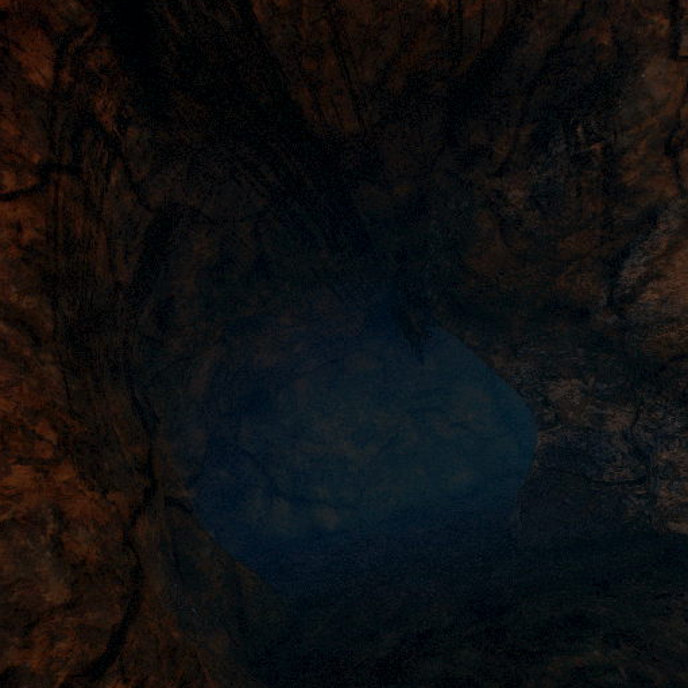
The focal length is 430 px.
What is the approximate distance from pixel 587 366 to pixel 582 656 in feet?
12.1

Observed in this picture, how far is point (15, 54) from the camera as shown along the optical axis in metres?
2.46

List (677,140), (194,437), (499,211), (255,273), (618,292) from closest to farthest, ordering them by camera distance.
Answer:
(677,140), (618,292), (499,211), (255,273), (194,437)

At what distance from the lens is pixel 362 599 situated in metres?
5.01

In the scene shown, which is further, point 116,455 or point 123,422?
point 123,422

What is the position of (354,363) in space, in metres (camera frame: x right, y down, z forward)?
(0.25, 0.53, 10.96)

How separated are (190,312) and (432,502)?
727cm

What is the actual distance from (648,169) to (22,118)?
15.3ft

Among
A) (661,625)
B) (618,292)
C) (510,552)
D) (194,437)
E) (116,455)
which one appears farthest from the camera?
(194,437)

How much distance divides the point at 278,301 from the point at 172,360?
2.22 metres

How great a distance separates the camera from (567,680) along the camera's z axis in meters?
2.54

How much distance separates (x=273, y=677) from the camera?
12.7 feet

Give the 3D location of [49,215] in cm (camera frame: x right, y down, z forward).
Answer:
(-168, -72, 253)

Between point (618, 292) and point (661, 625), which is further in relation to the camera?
point (618, 292)

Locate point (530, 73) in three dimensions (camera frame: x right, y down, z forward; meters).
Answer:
(1.59, -2.28, 3.88)

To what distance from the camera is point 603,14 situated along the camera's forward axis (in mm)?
3579

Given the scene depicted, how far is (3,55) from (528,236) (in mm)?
4413

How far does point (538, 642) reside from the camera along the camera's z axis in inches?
116

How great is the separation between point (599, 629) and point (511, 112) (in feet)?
14.4

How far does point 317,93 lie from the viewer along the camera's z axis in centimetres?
351

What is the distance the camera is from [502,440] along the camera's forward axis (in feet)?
38.9

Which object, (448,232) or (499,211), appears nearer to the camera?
(499,211)

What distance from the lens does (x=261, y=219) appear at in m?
5.77
